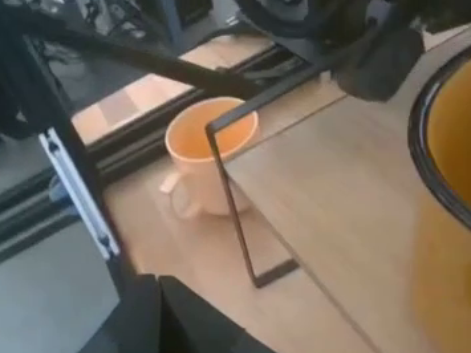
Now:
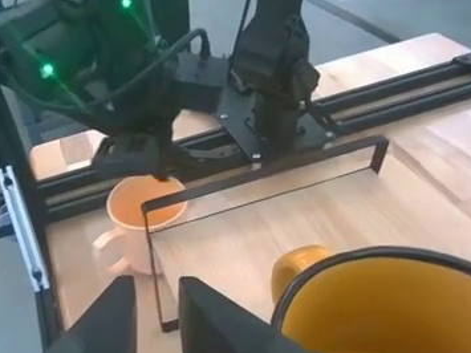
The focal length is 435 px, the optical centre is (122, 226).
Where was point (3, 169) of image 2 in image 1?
[45, 133]
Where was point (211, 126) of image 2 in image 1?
[262, 46]
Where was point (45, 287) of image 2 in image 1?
[115, 252]
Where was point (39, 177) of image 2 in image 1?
[86, 141]
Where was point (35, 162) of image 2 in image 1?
[79, 128]
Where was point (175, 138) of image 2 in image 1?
[225, 66]
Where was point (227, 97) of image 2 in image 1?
[271, 10]
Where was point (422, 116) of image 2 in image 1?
out of view
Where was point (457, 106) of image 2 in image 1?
out of view
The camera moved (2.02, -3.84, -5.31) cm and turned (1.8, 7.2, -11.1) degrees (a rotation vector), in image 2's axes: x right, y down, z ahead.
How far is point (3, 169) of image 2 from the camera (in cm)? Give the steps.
Match in image 1: (45, 133)
Lens distortion: small
Without the rotation = (45, 133) rotated by (-1.8, -7.2, 11.1) degrees = (7, 126)
Disparity in y = 126 - 169 = -43 px
Pixels from centre = 126 - 226 = -100 px
Depth = (focal length * move down - pixels from centre * move ahead) / disparity = (435 * (-3.84) - (-100) * (-5.31)) / (-43) = (-1670.4 - 531) / (-43) = -2201.4 / (-43) = 51.2 cm
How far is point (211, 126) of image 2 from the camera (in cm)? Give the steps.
Match in image 1: (262, 46)
Lens distortion: small
Without the rotation = (262, 46) rotated by (-1.8, -7.2, 11.1) degrees = (232, 91)
Disparity in y = 91 - 126 = -35 px
Pixels from centre = 91 - 226 = -135 px
Depth = (focal length * move down - pixels from centre * move ahead) / disparity = (435 * (-3.84) - (-135) * (-5.31)) / (-35) = (-1670.4 - 716.85) / (-35) = -2387.25 / (-35) = 68.2 cm
